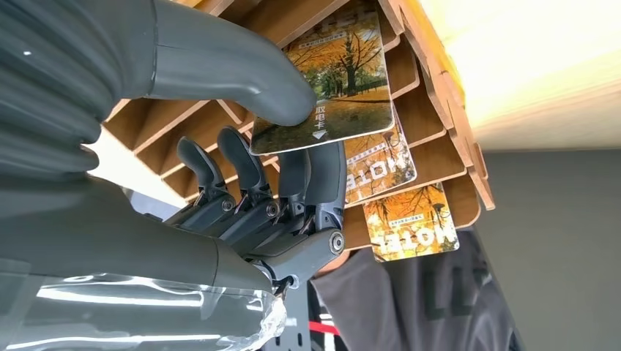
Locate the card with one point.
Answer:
(326, 81)

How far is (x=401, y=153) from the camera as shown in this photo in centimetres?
18.1
